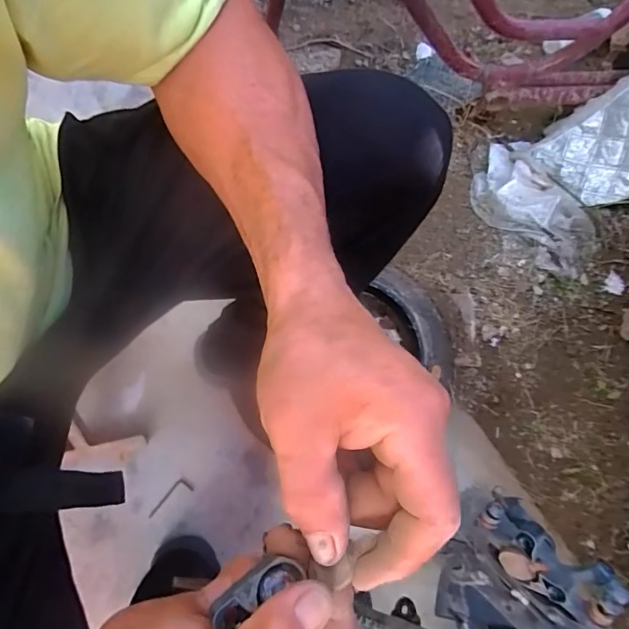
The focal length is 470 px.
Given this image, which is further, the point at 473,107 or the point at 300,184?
the point at 473,107

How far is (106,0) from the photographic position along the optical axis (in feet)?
0.774

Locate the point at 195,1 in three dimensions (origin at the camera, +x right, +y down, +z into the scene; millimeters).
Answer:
(-70, -185, 278)

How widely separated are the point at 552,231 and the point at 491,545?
771 millimetres

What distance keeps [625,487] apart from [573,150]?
66.9cm

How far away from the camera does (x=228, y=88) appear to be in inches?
11.15

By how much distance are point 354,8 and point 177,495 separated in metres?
1.195

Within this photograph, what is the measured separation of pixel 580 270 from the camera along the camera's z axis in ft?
3.062

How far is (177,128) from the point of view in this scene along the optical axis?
317 mm

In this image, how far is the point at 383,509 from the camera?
0.669ft

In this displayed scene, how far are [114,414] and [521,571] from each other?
66.5 cm

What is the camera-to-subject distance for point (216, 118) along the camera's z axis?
28.9cm

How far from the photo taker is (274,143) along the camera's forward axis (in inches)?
10.57

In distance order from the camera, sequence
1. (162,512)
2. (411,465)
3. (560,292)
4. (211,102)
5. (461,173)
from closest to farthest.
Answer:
(411,465), (211,102), (162,512), (560,292), (461,173)

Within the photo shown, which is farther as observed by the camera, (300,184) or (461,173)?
(461,173)

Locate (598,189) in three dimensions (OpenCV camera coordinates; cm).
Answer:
(58.8, -26.0, 97.7)

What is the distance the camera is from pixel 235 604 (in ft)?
0.625

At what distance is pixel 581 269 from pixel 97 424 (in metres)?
0.934

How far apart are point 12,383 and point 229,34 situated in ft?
0.966

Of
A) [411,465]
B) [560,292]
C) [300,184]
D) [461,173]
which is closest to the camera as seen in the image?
[411,465]

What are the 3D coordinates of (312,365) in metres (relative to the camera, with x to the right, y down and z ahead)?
(-0.001, 0.021, 0.199)

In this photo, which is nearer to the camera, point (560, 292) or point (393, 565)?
point (393, 565)

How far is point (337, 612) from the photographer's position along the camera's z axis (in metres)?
0.202
